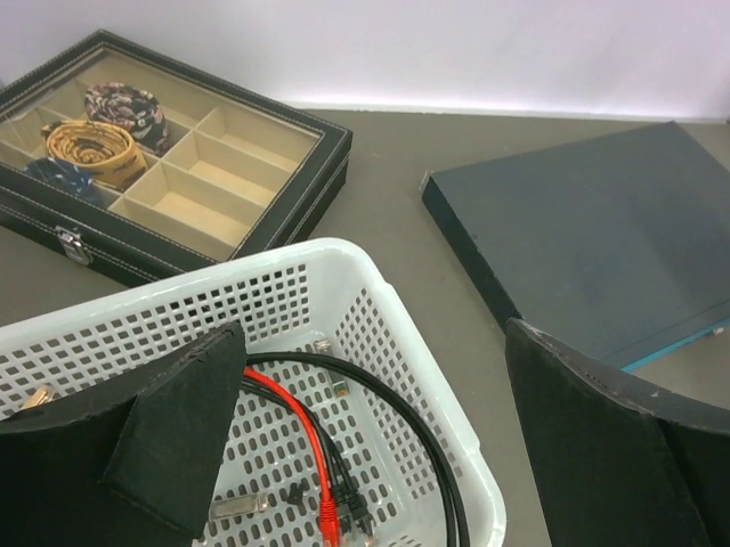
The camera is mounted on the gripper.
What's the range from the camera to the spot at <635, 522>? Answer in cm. 7.4
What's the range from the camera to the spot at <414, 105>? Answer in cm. 66.9
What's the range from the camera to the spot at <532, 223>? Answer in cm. 51.2
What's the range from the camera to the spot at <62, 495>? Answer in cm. 6.5
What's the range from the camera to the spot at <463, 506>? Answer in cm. 28.3
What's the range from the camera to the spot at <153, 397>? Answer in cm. 9.0
